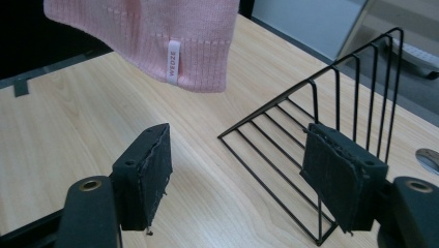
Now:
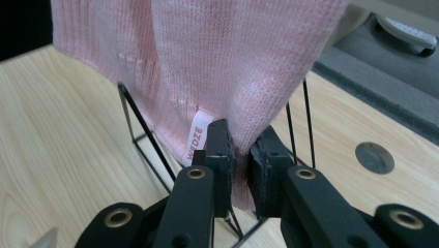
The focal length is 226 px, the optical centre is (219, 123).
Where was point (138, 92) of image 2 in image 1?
moved
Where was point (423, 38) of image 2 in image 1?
[430, 62]
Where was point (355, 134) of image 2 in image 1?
[412, 141]
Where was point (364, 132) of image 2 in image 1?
[420, 140]
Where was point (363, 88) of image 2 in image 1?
hidden
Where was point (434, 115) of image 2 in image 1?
out of view
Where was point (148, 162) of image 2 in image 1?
[236, 157]
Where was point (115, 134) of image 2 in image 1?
[200, 131]
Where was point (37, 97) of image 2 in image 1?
[121, 95]
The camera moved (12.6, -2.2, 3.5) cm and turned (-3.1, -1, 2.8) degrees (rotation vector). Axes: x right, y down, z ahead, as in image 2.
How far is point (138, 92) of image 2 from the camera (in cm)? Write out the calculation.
Match in image 1: it moved, so can't triangulate
Depth by eye ≈ 14.7 cm
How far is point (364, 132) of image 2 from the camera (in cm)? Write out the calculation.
Match in image 1: (420, 140)
Lens distortion: small
Corrected for the turn = (420, 140) rotated by (3.1, 1, -2.8) degrees = (427, 118)
Shift in x = 427 − 364 = 63 px
Pixels from centre = 427 − 219 = 208 px
Depth = (focal length × move right − pixels from centre × move ahead) ÷ shift = (226 × 12.6 − 208 × 3.5) ÷ 63 = (2847.6 − 728) ÷ 63 = 2119.6 ÷ 63 = 33.6 cm
